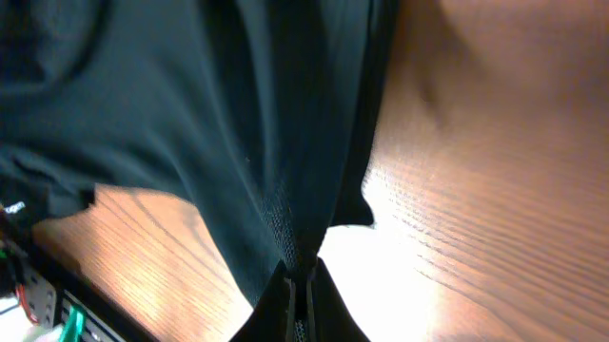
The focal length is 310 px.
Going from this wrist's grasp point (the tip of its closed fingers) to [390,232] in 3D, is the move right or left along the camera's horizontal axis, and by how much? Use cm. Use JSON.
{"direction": "right", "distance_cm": 6.3}

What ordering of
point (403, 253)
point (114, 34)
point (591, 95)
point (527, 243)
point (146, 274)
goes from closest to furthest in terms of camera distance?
1. point (591, 95)
2. point (527, 243)
3. point (403, 253)
4. point (114, 34)
5. point (146, 274)

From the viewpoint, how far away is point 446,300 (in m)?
0.206

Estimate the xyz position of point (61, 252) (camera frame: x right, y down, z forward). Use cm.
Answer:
(-31.6, 10.9, 40.2)

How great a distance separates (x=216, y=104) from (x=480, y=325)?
0.243 meters

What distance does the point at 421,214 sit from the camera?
206 mm

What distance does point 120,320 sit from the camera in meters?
0.359

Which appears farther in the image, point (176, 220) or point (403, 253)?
point (176, 220)

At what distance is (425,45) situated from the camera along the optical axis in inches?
7.53

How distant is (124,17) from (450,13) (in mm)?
279

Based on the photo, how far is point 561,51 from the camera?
16.4 centimetres

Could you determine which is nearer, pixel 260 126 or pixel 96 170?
pixel 260 126

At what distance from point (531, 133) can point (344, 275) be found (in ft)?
0.503

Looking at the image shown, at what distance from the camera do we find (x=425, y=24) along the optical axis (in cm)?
19.0

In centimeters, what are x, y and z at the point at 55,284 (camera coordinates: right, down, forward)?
(-30.3, 14.2, 37.6)

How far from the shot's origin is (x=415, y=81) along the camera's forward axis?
19.7 cm

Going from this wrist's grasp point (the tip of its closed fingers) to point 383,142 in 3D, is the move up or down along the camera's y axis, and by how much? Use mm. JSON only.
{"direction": "up", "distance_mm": 53}

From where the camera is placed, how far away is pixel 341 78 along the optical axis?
20.8 cm

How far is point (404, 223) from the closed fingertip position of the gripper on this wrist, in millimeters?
137

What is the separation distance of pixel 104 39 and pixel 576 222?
15.91 inches

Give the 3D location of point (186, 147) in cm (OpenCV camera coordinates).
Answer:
(-10.4, -2.0, 27.7)

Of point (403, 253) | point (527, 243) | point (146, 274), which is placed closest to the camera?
point (527, 243)

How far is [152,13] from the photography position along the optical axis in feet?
0.884

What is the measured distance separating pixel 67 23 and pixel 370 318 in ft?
1.327

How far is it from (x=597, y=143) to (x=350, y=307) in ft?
0.605

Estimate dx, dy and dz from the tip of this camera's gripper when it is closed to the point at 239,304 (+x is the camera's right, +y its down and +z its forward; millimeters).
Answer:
(-57, 90, 188)

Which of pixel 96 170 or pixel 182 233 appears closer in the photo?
pixel 182 233
